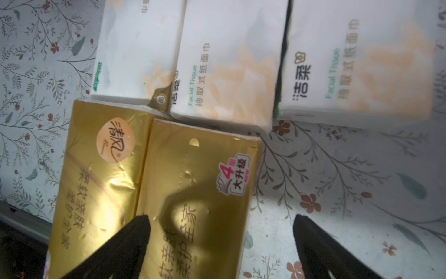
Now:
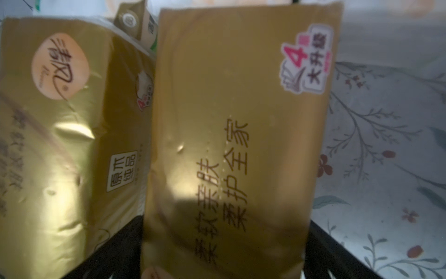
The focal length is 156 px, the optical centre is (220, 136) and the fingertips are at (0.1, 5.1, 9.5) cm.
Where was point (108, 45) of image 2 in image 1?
[148, 124]
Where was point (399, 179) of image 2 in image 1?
[377, 216]
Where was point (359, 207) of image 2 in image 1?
[345, 240]
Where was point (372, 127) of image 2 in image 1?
[350, 171]
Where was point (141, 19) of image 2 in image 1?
[169, 97]
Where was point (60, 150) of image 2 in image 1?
[111, 199]
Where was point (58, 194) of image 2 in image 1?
[107, 231]
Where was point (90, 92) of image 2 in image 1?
[135, 156]
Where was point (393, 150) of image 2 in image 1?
[369, 191]
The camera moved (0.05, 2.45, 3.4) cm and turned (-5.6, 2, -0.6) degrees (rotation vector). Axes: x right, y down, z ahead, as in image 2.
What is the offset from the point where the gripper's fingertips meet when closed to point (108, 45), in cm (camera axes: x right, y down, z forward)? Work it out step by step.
Match in image 1: (148, 124)
Lens distortion: small
With the camera's turn undone = (148, 124) rotated by (5.6, -2, 0.6) degrees = (141, 107)
Parallax in y = 107 - 45 = 62 px
Pixels from centre = 107 - 136 = -29 px
Depth = (focal length · move down - pixels from centre · move ahead) / parallax = (156 · 2.45 - (-29) · 3.4) / 62 = (382.2 - (-98.6)) / 62 = 480.8 / 62 = 7.8 cm
Right of the camera ≈ -5.6 cm
Down from the camera ≈ -4.2 cm
From the fingertips = (right, down, depth) - fingertips = (-5.6, -4.2, 7.8) - (0.1, 5.1, 9.5) = (-5.7, -9.3, -1.7) cm
Is that point where the fingertips would close? no
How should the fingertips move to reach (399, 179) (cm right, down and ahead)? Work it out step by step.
Match in image 1: (377, 216)
Lens distortion: small
With the camera's turn undone = (377, 216) rotated by (5.6, -2, 0.6) degrees = (359, 197)
Parallax in x = 359 - 399 = -40 px
Pixels from centre = 359 - 220 = 139 px
Depth = (focal length · move right - pixels from centre · move ahead) / parallax = (156 · 0.05 - 139 · 3.4) / (-40) = (7.8 - 472.6) / (-40) = -464.8 / (-40) = 11.6 cm
Right of the camera ≈ 13.3 cm
Down from the camera ≈ 2.9 cm
From the fingertips = (right, down, depth) - fingertips = (13.3, 2.9, 11.6) - (0.1, 5.1, 9.5) = (13.2, -2.2, 2.1) cm
Is that point where the fingertips would close? no
